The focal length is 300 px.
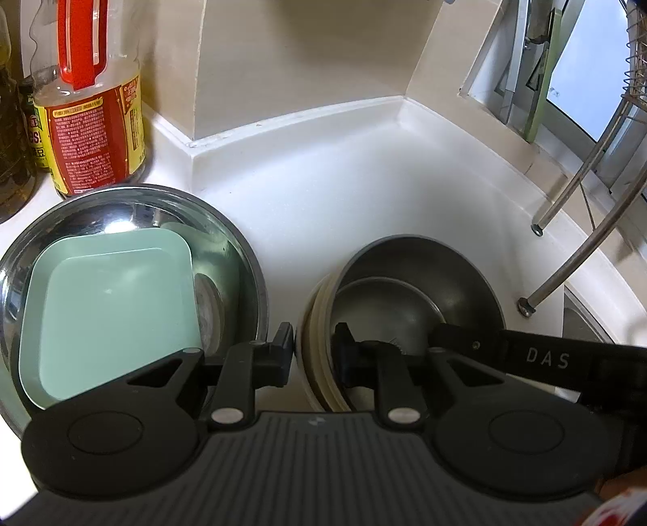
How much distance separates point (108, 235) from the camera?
0.198 metres

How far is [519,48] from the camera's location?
35.4 centimetres

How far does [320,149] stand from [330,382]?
1.158 ft

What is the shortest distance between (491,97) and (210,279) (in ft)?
2.114

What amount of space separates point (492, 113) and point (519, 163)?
11.2 cm

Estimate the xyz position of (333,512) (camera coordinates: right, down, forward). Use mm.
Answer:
(3, 40, 35)

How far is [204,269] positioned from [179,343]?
0.182 ft

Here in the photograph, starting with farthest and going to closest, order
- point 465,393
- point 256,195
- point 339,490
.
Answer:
point 256,195 > point 465,393 > point 339,490

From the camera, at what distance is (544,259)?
416 mm

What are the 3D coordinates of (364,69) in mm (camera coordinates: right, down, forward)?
(70, -277, 381)

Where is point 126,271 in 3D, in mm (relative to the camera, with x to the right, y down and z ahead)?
(-146, 11, 199)

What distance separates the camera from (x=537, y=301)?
29.8cm

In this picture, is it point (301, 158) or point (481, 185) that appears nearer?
point (301, 158)

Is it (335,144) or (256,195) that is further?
(335,144)

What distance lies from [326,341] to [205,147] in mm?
219

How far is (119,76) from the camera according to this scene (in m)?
0.179

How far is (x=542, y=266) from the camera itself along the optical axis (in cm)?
39.6

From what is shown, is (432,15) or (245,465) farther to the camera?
(432,15)

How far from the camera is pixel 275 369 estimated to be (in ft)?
0.319

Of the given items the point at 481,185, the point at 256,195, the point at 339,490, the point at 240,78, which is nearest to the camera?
the point at 339,490

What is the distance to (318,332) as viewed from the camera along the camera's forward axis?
128 millimetres

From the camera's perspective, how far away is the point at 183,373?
0.077 m

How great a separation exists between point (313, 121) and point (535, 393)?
37.1cm
